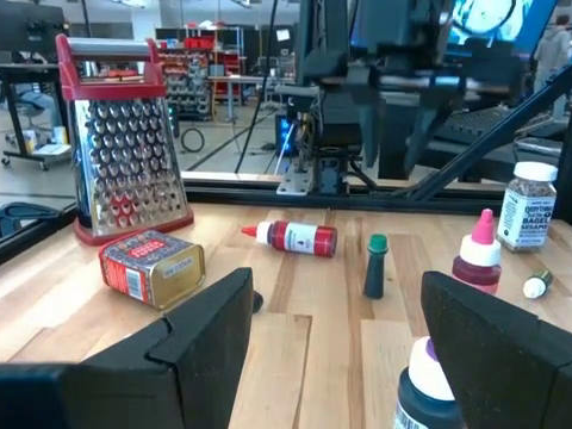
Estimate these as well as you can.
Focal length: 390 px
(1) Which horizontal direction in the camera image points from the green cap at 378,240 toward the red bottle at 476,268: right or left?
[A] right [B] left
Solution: A
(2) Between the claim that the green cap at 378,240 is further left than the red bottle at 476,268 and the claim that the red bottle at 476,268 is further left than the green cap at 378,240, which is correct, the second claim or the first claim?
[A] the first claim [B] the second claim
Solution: A
